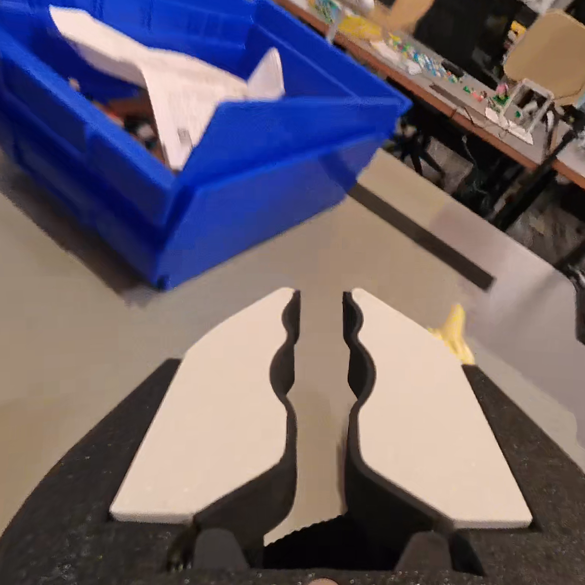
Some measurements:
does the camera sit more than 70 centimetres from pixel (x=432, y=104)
yes
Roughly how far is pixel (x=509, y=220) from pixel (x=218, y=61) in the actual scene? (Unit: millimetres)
about 1725 millimetres
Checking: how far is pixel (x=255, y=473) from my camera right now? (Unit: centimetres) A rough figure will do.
about 7 centimetres
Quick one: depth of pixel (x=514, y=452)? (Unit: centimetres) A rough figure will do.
about 7 centimetres
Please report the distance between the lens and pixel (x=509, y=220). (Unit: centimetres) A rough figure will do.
about 182 centimetres
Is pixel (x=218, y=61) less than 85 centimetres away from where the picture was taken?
yes
